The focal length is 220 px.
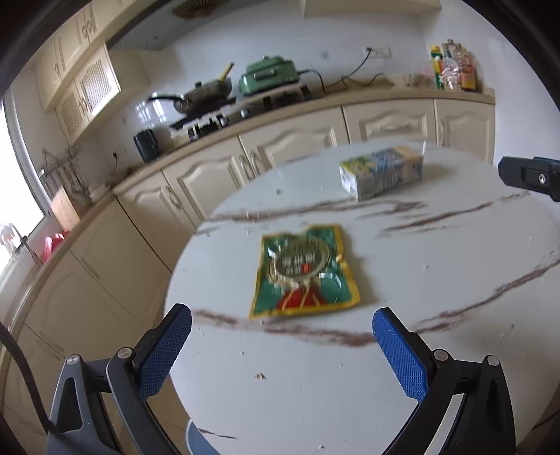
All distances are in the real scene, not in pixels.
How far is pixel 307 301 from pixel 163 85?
1.65m

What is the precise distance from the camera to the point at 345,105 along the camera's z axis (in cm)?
70.2

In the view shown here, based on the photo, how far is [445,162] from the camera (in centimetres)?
30.4

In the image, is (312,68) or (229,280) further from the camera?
(312,68)

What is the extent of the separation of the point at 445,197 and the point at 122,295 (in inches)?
53.65

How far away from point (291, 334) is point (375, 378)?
0.08 metres

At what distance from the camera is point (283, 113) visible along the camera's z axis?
74.0cm

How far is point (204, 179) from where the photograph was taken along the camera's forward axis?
0.94m

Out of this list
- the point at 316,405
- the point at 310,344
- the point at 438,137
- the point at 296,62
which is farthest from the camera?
the point at 296,62

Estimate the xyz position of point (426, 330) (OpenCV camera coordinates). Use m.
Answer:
(0.113, 0.068, 0.138)

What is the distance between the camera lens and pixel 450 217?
21.2 centimetres

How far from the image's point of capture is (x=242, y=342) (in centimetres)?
18.6

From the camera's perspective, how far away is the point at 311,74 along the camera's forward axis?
1048 mm

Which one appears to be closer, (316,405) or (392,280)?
(316,405)

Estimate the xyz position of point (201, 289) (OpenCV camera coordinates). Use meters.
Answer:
(-0.096, 0.057, 0.256)

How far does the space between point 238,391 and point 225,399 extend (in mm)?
13

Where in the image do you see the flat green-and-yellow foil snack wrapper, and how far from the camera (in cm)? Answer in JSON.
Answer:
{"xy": [303, 273], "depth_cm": 22.5}

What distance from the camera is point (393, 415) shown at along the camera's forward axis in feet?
0.33
